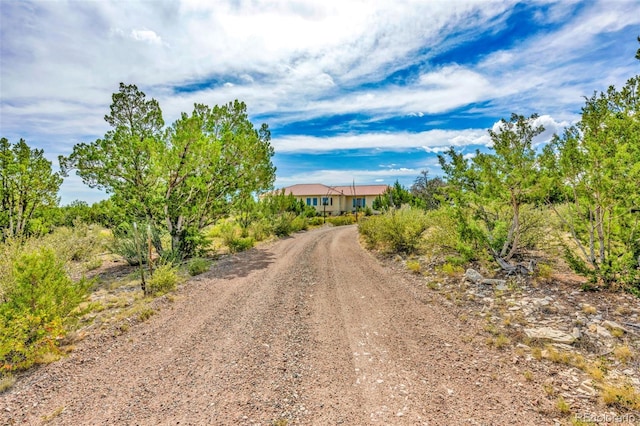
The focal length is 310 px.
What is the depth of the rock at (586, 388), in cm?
367.6
